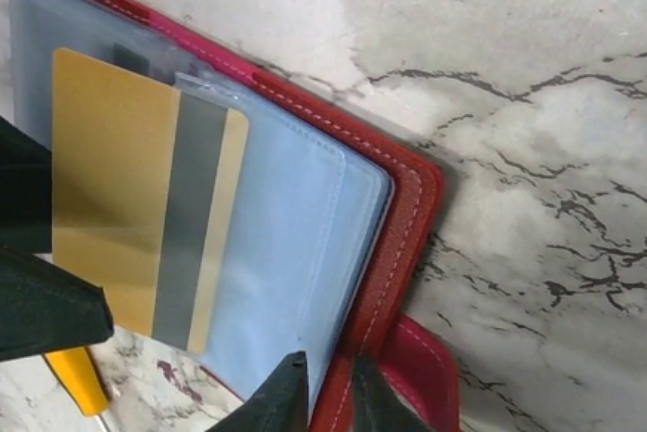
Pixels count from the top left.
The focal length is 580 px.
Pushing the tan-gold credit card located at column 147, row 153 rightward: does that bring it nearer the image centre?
Yes.
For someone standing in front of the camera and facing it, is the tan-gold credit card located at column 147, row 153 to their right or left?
Right.
